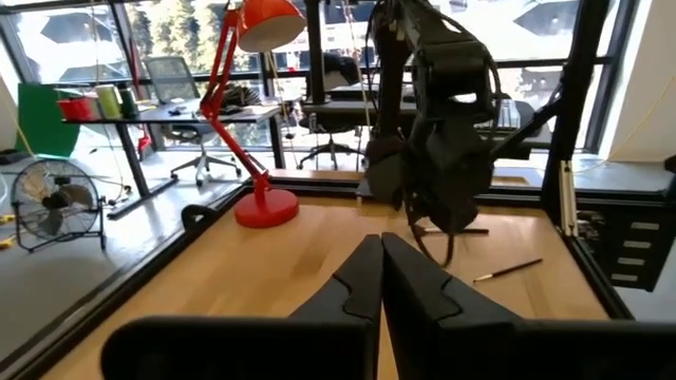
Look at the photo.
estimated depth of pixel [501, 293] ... 51 centimeters
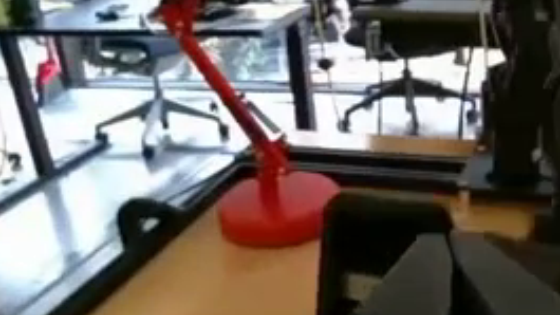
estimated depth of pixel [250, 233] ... 76 centimeters
